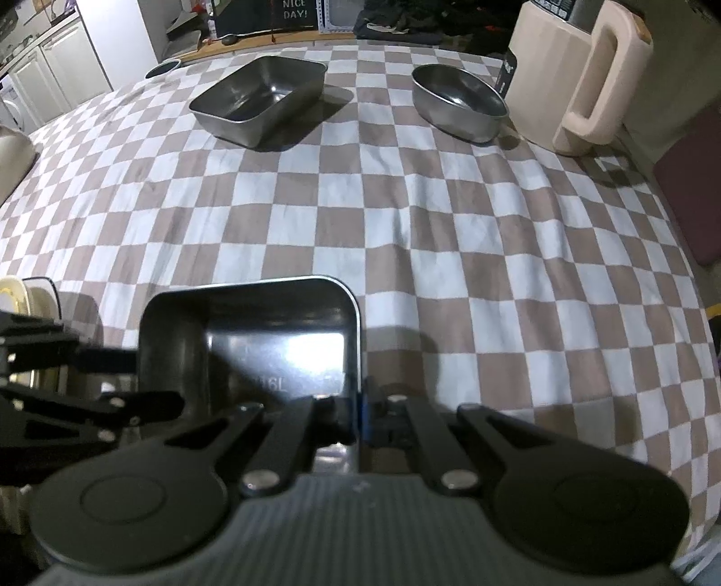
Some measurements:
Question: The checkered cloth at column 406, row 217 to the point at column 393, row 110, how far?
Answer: 0.164 meters

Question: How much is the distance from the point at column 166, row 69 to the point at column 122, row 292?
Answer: 1.994 meters

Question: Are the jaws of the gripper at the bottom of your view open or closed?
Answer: They look closed, with the two jaws meeting in the middle.

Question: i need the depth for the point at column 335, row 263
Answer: 0.256 meters

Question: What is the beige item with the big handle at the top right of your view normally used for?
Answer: Holding and pouring liquids.

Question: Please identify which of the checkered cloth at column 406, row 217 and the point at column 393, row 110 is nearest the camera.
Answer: The checkered cloth at column 406, row 217

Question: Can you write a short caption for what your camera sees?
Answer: A robot gripper reaches over a table with a brown and white checked cloth, metal containers and a beige jug.

